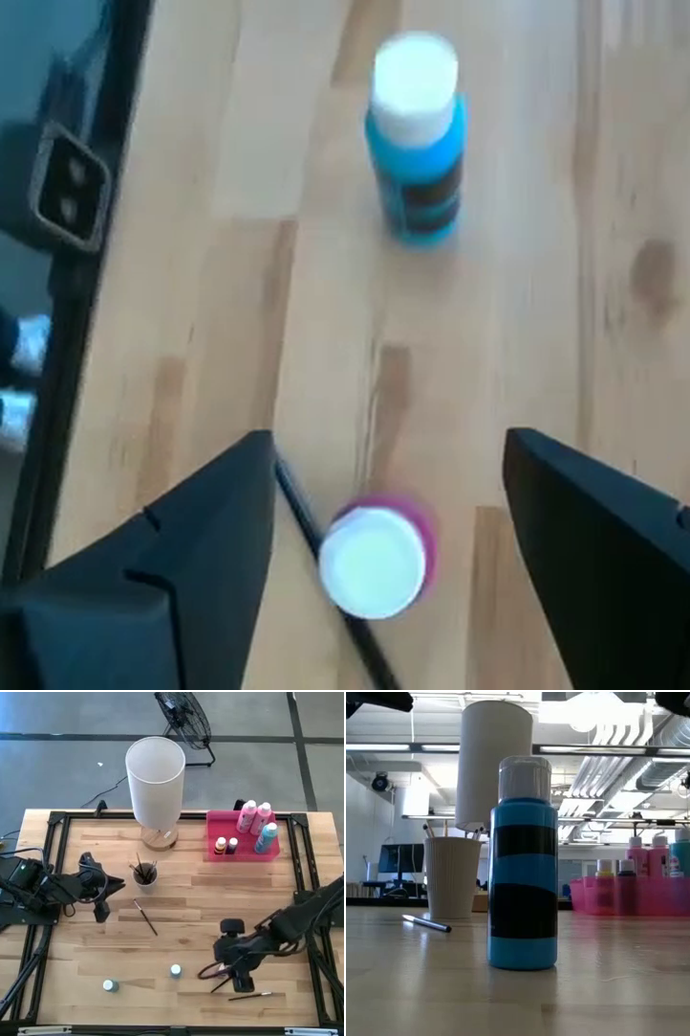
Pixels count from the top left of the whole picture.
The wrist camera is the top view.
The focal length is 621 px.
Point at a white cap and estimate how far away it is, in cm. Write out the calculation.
Pixel: (376, 556)
Edge pixels: (372, 507), (372, 620)
Size in the image = 620 − 507 = 113 px
Real size ≈ 2.8 cm
Depth = focal length × real size ÷ size in the image = 621 × 2.8 ÷ 113 = 15.4 cm
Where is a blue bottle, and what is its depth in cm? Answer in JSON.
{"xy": [414, 141], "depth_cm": 19.6}
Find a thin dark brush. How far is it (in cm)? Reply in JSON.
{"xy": [303, 516], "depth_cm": 25.8}
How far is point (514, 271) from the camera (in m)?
0.268
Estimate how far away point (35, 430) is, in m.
0.288
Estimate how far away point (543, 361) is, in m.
0.258
